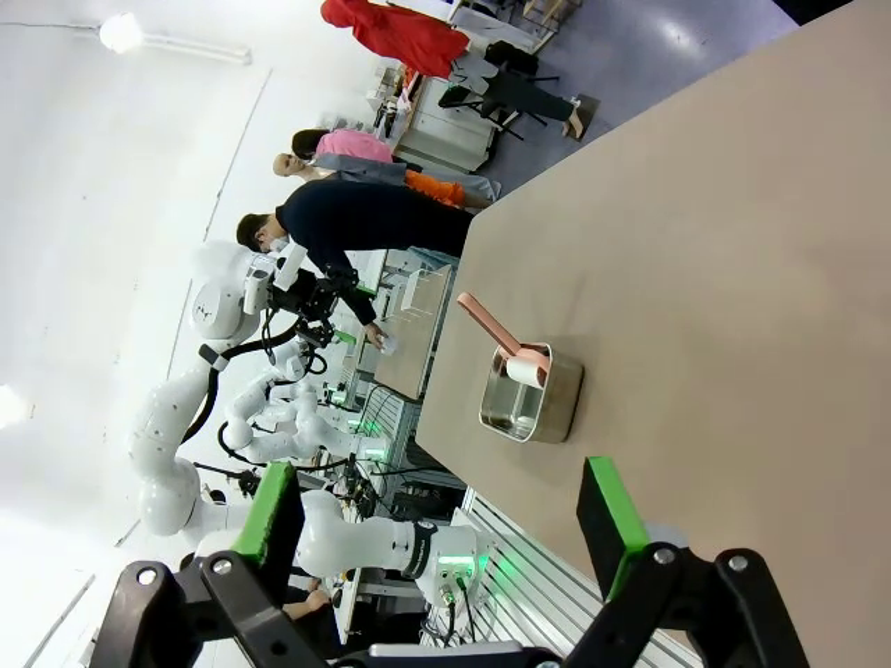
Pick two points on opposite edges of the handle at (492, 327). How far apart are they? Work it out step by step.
Real span ≈ 10.7 cm
Endpoints: (460, 295), (516, 351)
Apparent span = √((516 − 460)² + (351 − 295)²) = 79 px
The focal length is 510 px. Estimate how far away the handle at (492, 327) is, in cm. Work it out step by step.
Depth = focal length × real span ÷ apparent span = 510 × 10.7 ÷ 79 = 69.1 cm
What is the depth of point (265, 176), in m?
3.828
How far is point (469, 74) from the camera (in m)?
2.402
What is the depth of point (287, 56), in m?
3.783
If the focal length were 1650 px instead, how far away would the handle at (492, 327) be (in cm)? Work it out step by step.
Depth = focal length × real span ÷ apparent span = 1650 × 10.7 ÷ 79 = 223.5 cm
